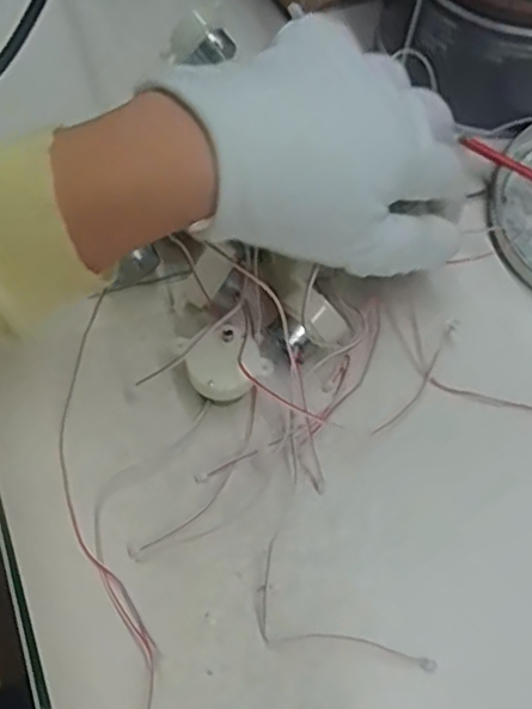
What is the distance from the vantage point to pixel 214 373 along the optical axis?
0.31 metres

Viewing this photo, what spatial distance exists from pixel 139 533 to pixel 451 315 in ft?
0.60

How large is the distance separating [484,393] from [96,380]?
0.602ft

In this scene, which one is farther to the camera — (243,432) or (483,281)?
(483,281)

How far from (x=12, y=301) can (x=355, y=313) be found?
0.516ft

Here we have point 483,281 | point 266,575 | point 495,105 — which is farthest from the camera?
point 495,105

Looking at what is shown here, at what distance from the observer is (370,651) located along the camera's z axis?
0.28 metres

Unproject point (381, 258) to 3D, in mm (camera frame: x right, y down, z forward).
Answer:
(48, -37, 307)

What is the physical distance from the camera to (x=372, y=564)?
295 mm

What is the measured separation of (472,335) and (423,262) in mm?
49

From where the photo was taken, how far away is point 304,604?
283mm

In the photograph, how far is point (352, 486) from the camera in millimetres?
312

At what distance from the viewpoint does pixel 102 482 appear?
305 mm

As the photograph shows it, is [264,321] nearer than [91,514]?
No

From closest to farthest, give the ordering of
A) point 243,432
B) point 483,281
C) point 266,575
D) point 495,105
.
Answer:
point 266,575, point 243,432, point 483,281, point 495,105

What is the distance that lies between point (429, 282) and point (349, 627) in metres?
0.17

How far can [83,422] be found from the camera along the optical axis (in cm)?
31.6

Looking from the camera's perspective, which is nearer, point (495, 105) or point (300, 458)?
point (300, 458)

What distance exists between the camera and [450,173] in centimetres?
33.2

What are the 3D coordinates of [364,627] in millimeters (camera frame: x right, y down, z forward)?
(41, 115, 281)

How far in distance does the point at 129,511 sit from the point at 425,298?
6.94 inches

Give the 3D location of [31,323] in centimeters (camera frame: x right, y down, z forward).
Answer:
(-9.5, -1.0, 28.4)

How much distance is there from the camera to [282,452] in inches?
12.38
